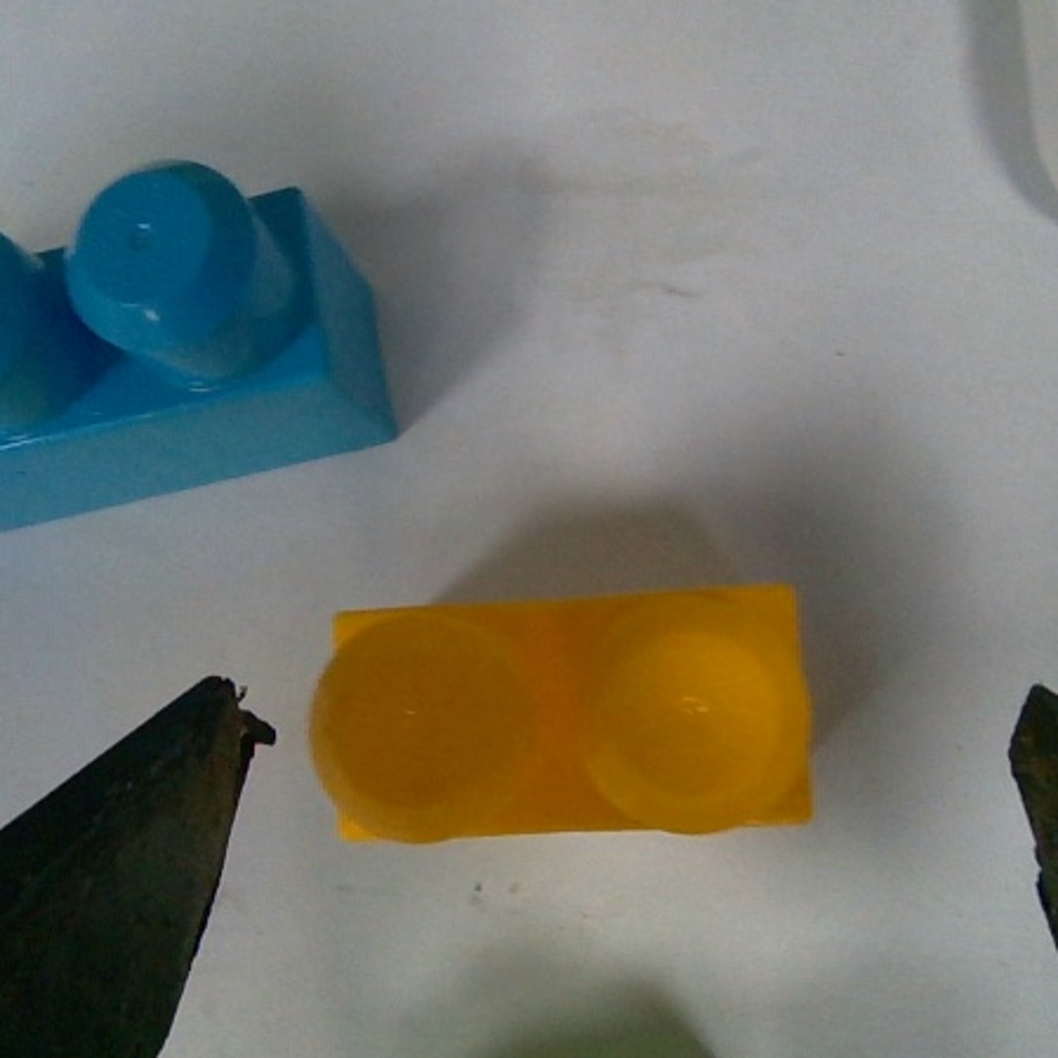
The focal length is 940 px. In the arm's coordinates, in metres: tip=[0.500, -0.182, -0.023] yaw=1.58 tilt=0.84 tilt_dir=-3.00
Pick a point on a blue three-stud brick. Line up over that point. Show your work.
Blue three-stud brick: pixel (60, 364)
Where the gripper would land: (625, 717)
Error right in the picture ≈ -0.080 m
Error up in the picture ≈ 0.051 m
Picture right, in the arm's axes = (cos(yaw), sin(yaw)) = (cos(1.58), sin(1.58)) = (-0.009, 1.000)
Picture up, in the arm's axes = (-sin(yaw), cos(yaw)) = (-1.000, -0.009)
Move = error right * picture right + error up * picture up = -0.080 * (-0.009, 1.000) + 0.051 * (-1.000, -0.009) = (-0.050, -0.080) m
New position = tip + move = (0.500, -0.182) + (-0.050, -0.080) = (0.450, -0.262) m
Distance to move = sqrt((-0.050)^2 + (-0.080)^2) = 0.094 m
Lined up before moving (within 0.02 m)? 0.094 >= 0.02, so no
